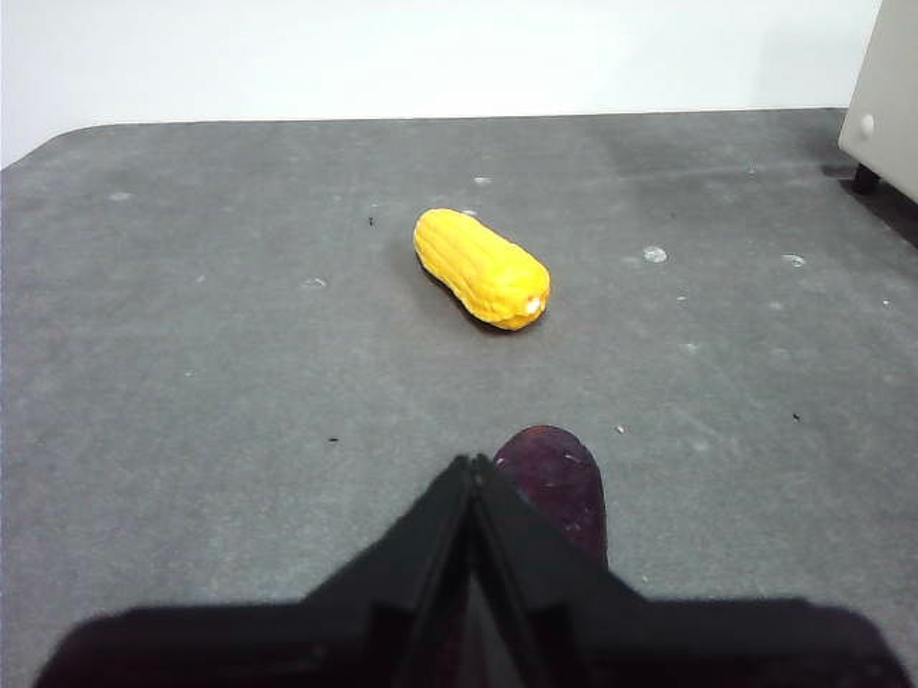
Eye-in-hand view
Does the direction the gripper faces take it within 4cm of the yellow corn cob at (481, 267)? yes
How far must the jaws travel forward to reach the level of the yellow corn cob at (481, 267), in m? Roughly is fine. 0.25
